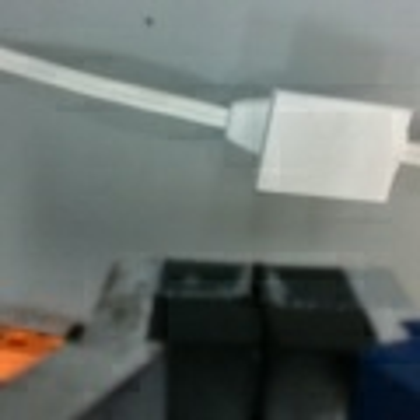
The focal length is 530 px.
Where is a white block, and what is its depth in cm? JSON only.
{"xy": [320, 145], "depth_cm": 16.1}
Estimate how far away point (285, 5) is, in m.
0.171
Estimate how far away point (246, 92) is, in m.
0.179
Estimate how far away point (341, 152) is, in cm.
16.2
